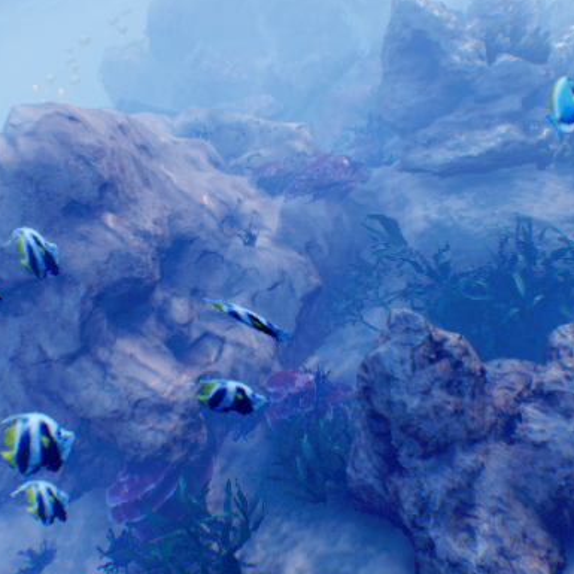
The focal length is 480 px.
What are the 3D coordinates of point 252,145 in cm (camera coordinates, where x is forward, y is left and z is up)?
(1400, 105, 429)

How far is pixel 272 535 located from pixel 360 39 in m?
27.9

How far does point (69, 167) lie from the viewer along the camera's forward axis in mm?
7327

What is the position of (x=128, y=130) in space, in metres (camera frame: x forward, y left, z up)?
(9.43, 3.24, 3.22)

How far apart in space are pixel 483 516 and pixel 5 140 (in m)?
8.00

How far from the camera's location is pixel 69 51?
2654 cm

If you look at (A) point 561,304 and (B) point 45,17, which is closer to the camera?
(A) point 561,304

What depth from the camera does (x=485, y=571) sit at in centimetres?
459

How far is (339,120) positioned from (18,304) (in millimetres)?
16097

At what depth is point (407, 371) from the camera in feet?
17.5

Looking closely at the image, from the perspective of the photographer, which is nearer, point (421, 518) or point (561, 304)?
point (421, 518)

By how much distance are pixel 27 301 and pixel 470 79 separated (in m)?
11.1

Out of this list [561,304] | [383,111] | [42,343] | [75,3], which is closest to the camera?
[42,343]

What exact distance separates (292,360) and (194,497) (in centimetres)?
351

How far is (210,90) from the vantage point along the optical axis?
76.3 feet

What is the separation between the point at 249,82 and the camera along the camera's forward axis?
24796 mm

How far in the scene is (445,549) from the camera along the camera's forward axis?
483 cm

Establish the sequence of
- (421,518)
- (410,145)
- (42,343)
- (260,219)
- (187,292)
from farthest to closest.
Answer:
1. (410,145)
2. (260,219)
3. (187,292)
4. (42,343)
5. (421,518)

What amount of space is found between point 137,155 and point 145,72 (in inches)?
957

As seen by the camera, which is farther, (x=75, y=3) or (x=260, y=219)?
(x=75, y=3)

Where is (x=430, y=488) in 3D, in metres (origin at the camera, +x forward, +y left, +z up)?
(5.09, -1.45, -2.03)

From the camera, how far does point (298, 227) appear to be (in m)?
10.6

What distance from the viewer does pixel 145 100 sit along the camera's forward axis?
97.4ft
